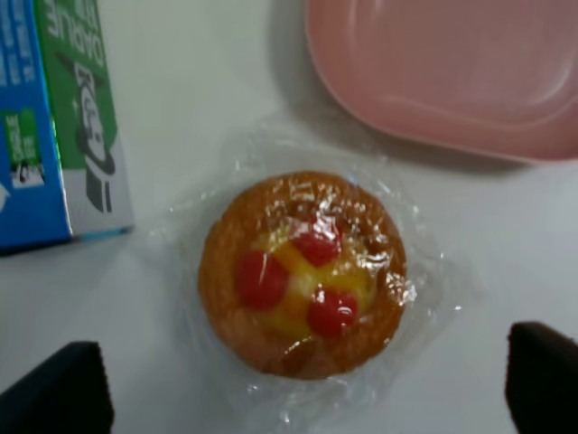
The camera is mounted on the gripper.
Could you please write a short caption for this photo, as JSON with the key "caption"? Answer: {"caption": "A tart in clear plastic wrap, with a pink container nearby"}
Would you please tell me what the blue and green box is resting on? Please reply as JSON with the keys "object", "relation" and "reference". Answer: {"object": "blue and green box", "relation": "on", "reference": "white surface"}
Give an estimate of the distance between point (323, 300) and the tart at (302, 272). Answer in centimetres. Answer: 1.2 cm
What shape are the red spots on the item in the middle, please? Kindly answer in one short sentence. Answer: The red spots are roughly round.
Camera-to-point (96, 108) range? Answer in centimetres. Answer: 19.4 cm
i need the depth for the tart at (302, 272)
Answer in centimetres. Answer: 18.7 cm
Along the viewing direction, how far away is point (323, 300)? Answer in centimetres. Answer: 18.6 cm
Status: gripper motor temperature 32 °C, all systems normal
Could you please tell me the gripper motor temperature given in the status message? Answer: 32 °C
